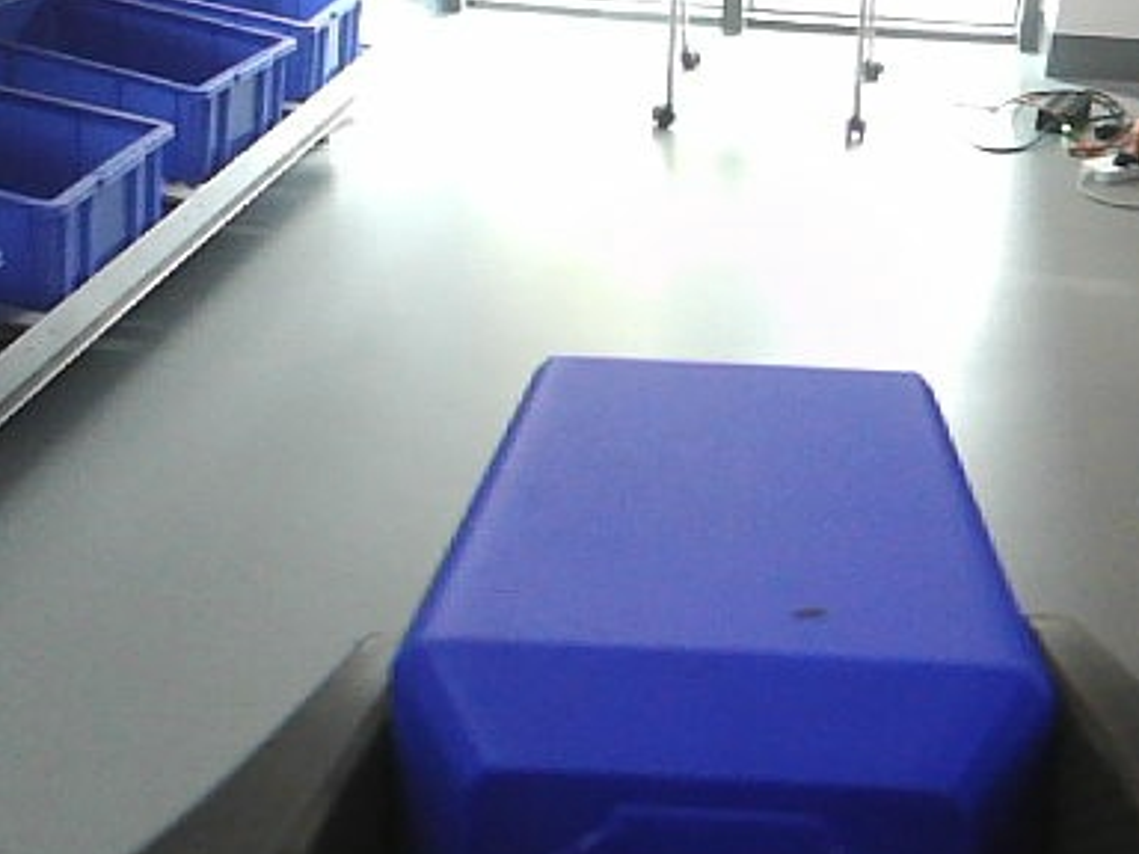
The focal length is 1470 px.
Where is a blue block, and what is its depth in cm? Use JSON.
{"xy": [728, 570], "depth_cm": 11.2}
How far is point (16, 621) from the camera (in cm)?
173.9
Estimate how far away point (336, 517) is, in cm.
194.9
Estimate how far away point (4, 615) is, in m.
1.744
